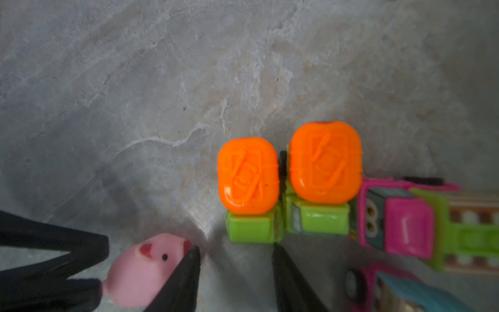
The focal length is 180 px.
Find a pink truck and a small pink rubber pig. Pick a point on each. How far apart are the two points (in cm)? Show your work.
Pink truck: pixel (392, 219), depth ≈ 6.4 cm
Small pink rubber pig: pixel (143, 268), depth ≈ 9.0 cm
Gap in the image plane ≈ 11.0 cm
Depth gap = 9.0 − 6.4 = 2.6 cm
Distance = √(gap in the image plane² + depth gap²) = √(11.0² + 2.6²) = 11.3 cm
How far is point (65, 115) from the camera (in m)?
0.137
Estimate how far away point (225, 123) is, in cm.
11.0
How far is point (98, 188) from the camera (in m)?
0.126
